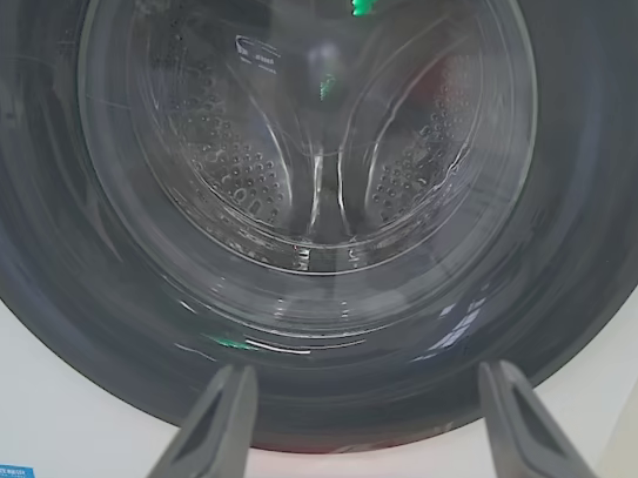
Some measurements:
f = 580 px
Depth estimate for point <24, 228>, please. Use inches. 15.6
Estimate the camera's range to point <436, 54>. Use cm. 39.8
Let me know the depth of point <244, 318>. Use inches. 17.7
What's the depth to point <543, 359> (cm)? 38.4
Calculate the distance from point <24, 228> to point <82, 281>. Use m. 0.051
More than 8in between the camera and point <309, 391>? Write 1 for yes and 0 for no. 1
